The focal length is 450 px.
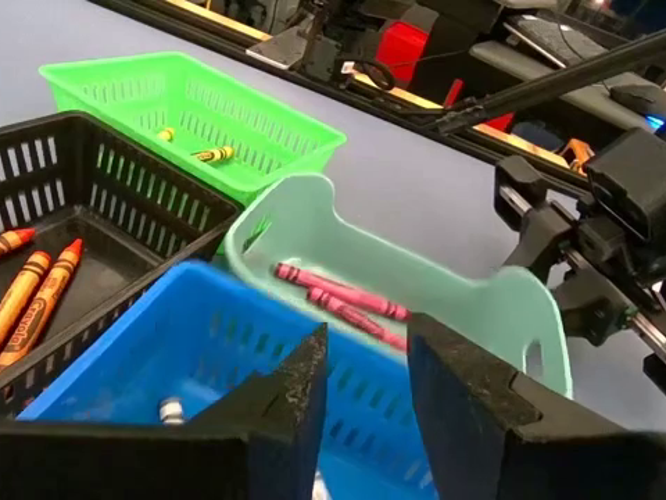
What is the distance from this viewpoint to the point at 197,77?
32.5cm

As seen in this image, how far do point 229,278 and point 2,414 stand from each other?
83 mm

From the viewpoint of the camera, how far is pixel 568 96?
2.356ft

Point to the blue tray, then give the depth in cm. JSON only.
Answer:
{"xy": [188, 346], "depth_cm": 18.2}

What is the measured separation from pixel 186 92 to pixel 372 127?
0.201 metres

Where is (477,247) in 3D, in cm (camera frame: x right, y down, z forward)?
(11.6, -0.2, 36.6)

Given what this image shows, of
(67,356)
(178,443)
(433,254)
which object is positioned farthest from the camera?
(433,254)

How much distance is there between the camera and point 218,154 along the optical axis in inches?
12.54

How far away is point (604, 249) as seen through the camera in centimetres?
25.9

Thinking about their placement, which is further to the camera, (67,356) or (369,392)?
(369,392)

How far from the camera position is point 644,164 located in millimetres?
234

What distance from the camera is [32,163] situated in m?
0.213

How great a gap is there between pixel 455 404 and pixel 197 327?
5.11 inches

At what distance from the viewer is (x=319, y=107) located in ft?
1.518

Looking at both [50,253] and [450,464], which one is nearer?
[450,464]

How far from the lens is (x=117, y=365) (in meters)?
0.137

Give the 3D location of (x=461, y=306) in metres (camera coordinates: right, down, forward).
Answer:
(0.076, 0.033, 0.268)

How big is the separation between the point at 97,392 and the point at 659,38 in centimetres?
51.0
